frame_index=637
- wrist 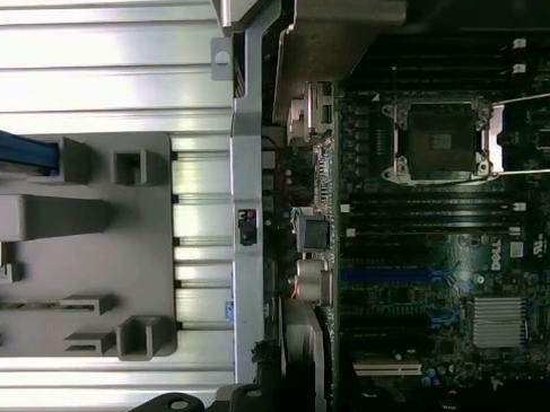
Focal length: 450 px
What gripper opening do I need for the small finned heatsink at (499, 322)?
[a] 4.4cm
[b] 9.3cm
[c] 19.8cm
[a] 4.4cm
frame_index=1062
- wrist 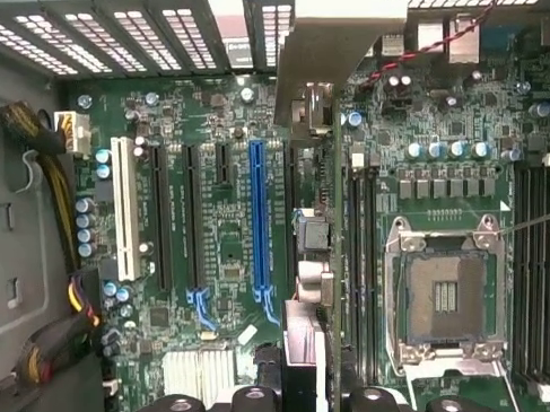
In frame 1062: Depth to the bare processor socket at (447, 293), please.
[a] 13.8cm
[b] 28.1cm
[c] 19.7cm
[b] 28.1cm
